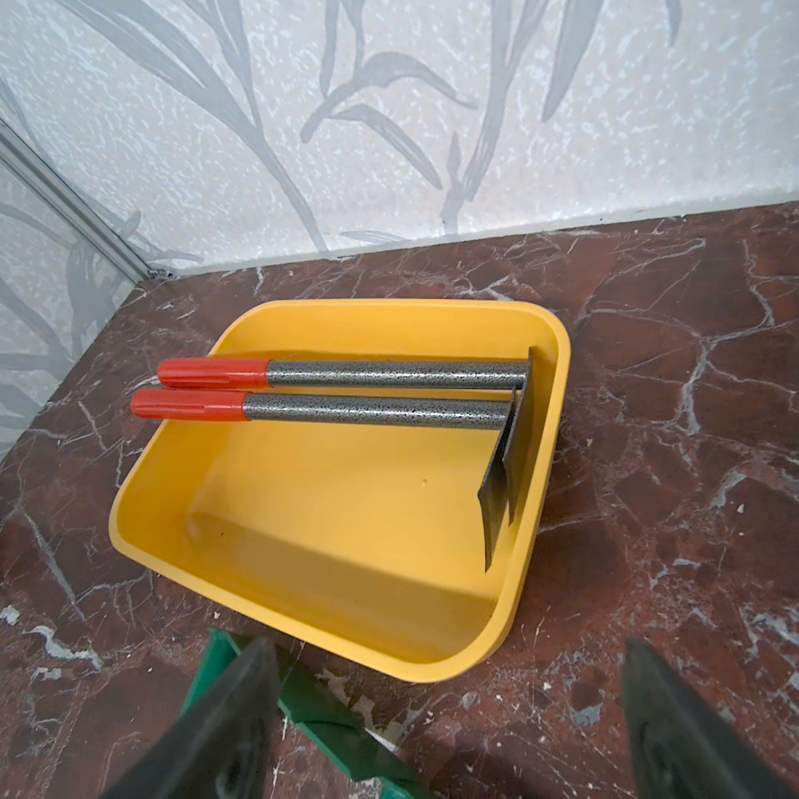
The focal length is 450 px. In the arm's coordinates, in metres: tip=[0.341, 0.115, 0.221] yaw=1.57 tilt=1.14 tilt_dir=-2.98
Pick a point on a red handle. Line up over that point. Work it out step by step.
Red handle: pixel (182, 373)
Spot straight below the gripper: (574, 728)
Error right in the image ≈ -0.295 m
Error up in the image ≈ 0.246 m
Image right, in the arm's axes = (cos(yaw), sin(yaw)) = (cos(1.57), sin(1.57)) = (0.001, 1.000)
Image up, in the arm's axes = (-sin(yaw), cos(yaw)) = (-1.000, 0.001)
Move = error right * image right + error up * image up = -0.295 * (0.001, 1.000) + 0.246 * (-1.000, 0.001) = (-0.246, -0.295) m
New position = tip + move = (0.341, 0.115) + (-0.246, -0.295) = (0.095, -0.180) m
Length of the move = sqrt((-0.246)^2 + (-0.295)^2) = 0.384 m
Already lined up (within 0.02 m)? 0.384 >= 0.02, so no
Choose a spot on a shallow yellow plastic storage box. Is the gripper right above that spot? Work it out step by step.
Shallow yellow plastic storage box: pixel (319, 525)
Spot straight below the gripper: (574, 728)
Error right in the image ≈ -0.189 m
Error up in the image ≈ 0.135 m
Image right, in the arm's axes = (cos(yaw), sin(yaw)) = (cos(1.57), sin(1.57)) = (0.001, 1.000)
Image up, in the arm's axes = (-sin(yaw), cos(yaw)) = (-1.000, 0.001)
Move = error right * image right + error up * image up = -0.189 * (0.001, 1.000) + 0.135 * (-1.000, 0.001) = (-0.135, -0.189) m
New position = tip + move = (0.341, 0.115) + (-0.135, -0.189) = (0.206, -0.074) m
Length of the move = sqrt((-0.135)^2 + (-0.189)^2) = 0.232 m
Lined up (within 0.02 m)? 0.232 >= 0.02, so no
